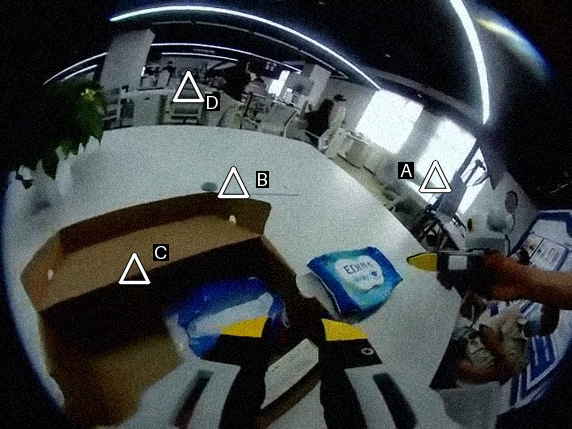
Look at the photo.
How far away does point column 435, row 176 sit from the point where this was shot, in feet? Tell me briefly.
9.9 feet or so.

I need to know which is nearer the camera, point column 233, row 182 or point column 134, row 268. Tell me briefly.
Point column 134, row 268, it seems.

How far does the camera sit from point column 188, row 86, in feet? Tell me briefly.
5.8 feet or so.

